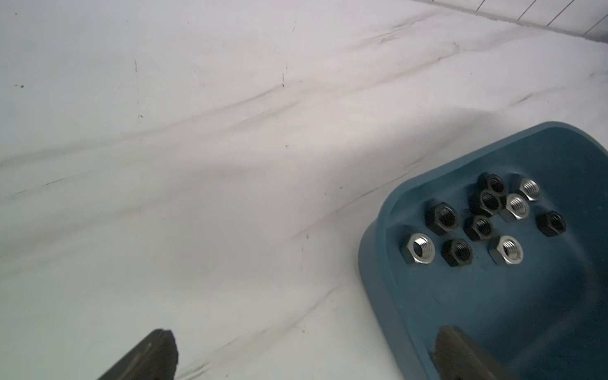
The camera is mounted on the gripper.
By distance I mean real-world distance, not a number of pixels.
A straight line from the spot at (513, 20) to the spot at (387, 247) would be 16 in long.
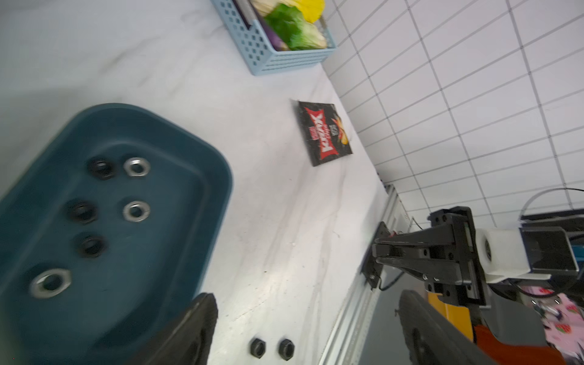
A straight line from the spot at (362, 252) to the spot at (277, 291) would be 11 in long.
